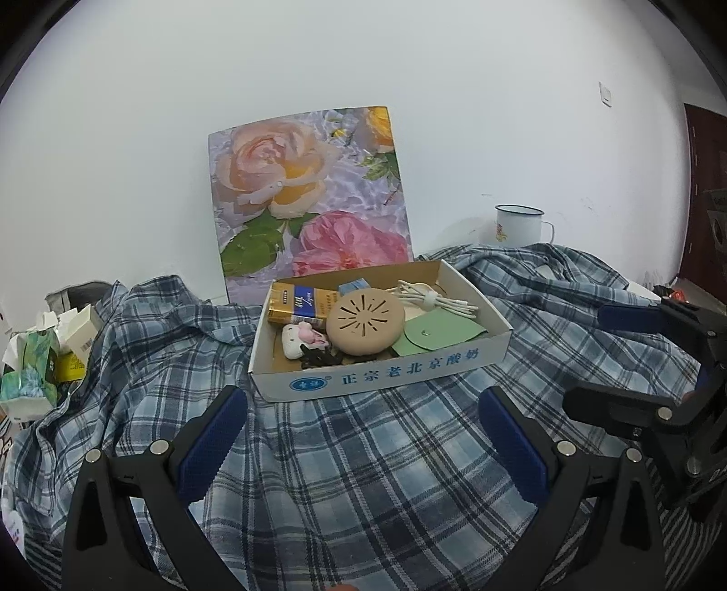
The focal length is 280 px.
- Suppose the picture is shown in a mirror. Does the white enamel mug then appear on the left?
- Yes
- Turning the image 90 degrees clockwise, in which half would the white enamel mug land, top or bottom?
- Bottom
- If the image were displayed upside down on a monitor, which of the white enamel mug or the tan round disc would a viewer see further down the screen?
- The white enamel mug
